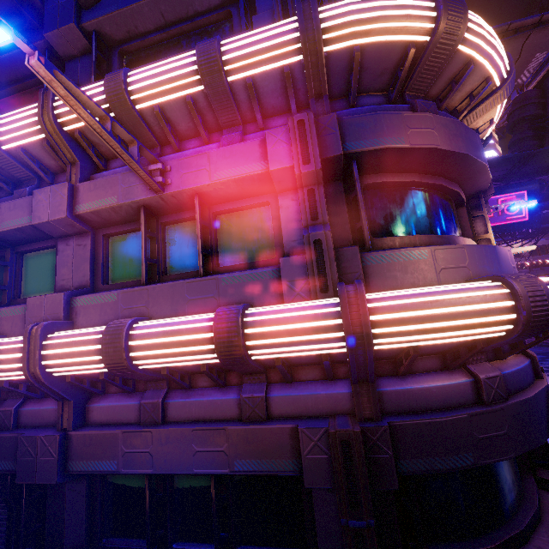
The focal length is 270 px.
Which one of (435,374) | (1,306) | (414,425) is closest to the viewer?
(414,425)

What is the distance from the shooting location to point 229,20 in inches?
250

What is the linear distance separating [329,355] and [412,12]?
5.38m

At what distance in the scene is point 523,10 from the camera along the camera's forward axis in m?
64.9

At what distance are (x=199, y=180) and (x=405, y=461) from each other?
5375 millimetres

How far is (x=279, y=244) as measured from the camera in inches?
198

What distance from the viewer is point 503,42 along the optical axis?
29.3 ft

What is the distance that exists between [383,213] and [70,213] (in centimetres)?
611

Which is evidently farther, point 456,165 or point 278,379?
point 456,165

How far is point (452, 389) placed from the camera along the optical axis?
399cm

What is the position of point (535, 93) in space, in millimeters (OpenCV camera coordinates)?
(26540, -18434, 27891)

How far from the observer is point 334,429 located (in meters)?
3.62

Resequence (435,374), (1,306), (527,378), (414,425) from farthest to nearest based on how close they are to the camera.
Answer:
1. (1,306)
2. (527,378)
3. (435,374)
4. (414,425)

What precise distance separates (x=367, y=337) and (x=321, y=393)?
1.44 m

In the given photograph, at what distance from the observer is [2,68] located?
7113 millimetres

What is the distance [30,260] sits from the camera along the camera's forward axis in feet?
21.5

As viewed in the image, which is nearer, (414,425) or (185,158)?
(414,425)

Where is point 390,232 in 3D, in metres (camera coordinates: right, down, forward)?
(2.11, -0.76, 4.99)

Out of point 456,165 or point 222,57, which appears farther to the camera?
point 456,165

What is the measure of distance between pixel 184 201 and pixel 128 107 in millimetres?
1948

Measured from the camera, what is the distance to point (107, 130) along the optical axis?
3922 mm

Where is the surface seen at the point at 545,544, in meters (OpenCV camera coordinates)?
(4.10, 4.09, 4.16)

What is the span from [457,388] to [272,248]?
368cm
